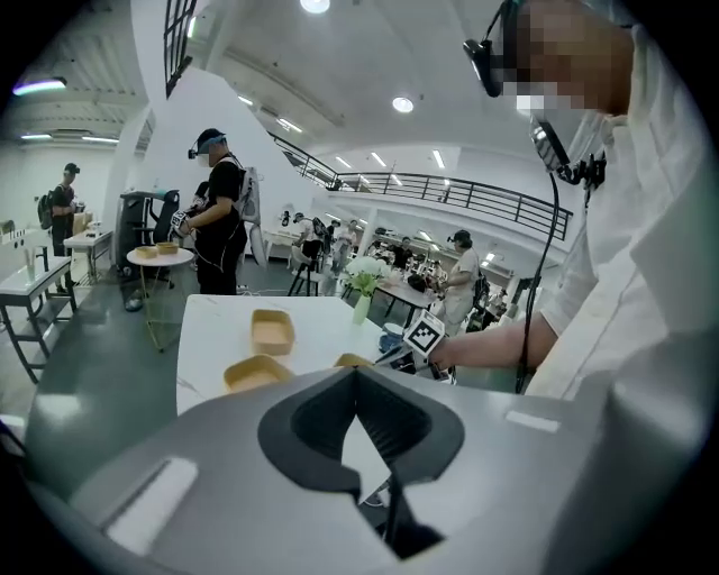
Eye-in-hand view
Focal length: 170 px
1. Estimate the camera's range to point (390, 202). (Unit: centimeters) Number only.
438.2
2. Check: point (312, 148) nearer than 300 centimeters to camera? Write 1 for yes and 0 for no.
0
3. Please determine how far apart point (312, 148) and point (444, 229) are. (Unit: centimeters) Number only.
546.7
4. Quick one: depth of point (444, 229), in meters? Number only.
3.948
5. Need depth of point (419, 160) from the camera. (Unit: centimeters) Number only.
422.2
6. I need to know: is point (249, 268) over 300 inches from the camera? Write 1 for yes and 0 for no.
0
